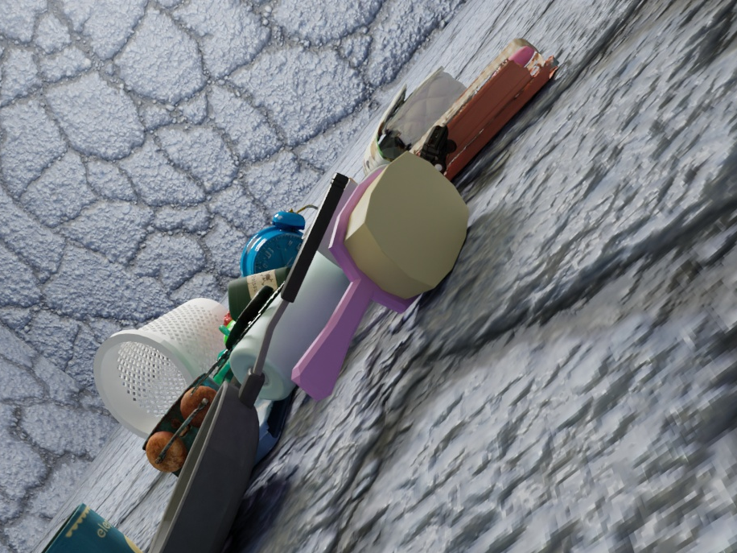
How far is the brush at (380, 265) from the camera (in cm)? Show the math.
Edge pixels: (465, 203), (292, 380)
Actual span parallel to the image plane ≈ 18.0 cm
Apparent span = sqrt((465 - 292)^2 + (380 - 203)^2) = 248 px
Focal length ≈ 740 px
Depth = focal length * actual span / apparent span = 740 * 18.0 / 248 = 53.7 cm
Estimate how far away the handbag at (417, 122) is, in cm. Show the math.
Edge pixels: (449, 74), (364, 171)
Actual span parallel to the image plane ≈ 16.9 cm
Apparent span = sqrt((449 - 364)^2 + (171 - 74)^2) = 129 px
Depth = focal length * actual span / apparent span = 740 * 16.9 / 129 = 96.9 cm
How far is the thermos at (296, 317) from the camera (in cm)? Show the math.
Edge pixels: (337, 266), (241, 383)
Actual span parallel to the image plane ≈ 14.9 cm
Apparent span = sqrt((337 - 241)^2 + (383 - 266)^2) = 151 px
Depth = focal length * actual span / apparent span = 740 * 14.9 / 151 = 73.0 cm
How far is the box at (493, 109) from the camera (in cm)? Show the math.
Edge pixels: (554, 57), (443, 173)
Actual span parallel to the image plane ≈ 15.7 cm
Apparent span = sqrt((554 - 443)^2 + (173 - 57)^2) = 161 px
Depth = focal length * actual span / apparent span = 740 * 15.7 / 161 = 72.2 cm
